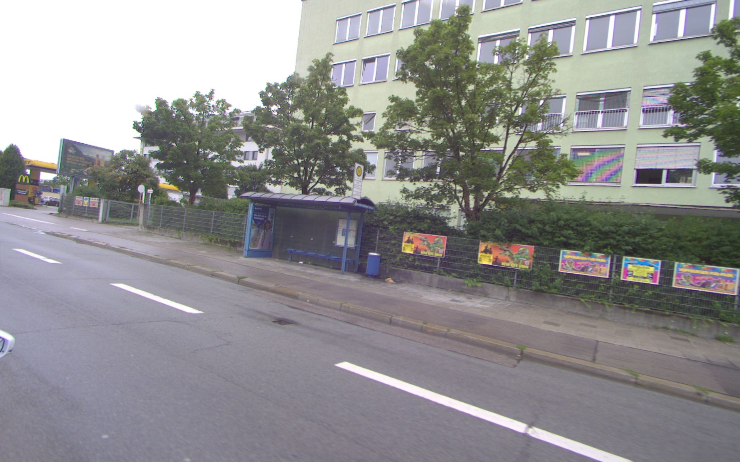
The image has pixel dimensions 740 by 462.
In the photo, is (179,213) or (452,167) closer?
(452,167)

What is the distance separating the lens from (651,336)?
8.57m

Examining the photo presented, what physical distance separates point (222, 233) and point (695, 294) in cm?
1861

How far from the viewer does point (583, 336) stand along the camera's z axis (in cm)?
800

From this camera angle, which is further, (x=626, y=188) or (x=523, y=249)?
(x=626, y=188)

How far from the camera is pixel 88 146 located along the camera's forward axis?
32.4 metres

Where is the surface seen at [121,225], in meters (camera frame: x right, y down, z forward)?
(-17.97, -1.08, 27.29)

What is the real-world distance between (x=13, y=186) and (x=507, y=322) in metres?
51.9

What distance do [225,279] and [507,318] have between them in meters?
7.70

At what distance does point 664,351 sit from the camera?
729 centimetres

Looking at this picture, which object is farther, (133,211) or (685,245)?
(133,211)

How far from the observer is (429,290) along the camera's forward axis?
12145 millimetres

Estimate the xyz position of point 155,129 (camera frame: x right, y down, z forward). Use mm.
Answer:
(-10818, -5428, 19070)

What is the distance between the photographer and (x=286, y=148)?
16235mm

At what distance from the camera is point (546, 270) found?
1097 cm

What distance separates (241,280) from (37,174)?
59.7 meters

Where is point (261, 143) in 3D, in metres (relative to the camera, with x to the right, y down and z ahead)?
(-4.83, -4.12, 16.62)

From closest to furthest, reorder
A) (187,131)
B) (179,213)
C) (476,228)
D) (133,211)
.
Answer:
(476,228) → (187,131) → (179,213) → (133,211)

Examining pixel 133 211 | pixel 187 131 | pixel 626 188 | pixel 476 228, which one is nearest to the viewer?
pixel 476 228

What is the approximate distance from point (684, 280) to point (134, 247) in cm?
1868

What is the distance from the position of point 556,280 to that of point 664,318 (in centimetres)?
258

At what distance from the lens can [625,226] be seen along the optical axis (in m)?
10.4

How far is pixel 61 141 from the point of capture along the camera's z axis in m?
31.1
